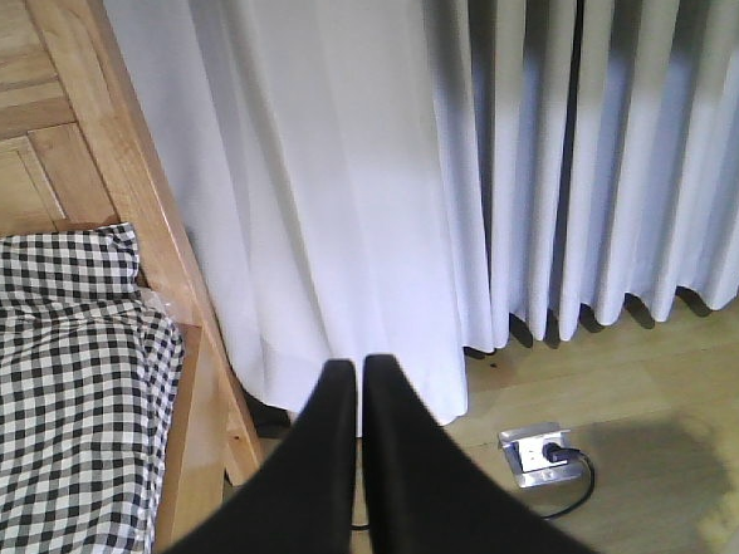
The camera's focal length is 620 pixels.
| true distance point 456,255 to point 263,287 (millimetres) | 385 |
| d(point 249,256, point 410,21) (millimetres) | 428 |
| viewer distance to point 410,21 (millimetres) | 832 |
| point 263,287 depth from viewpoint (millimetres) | 998 |
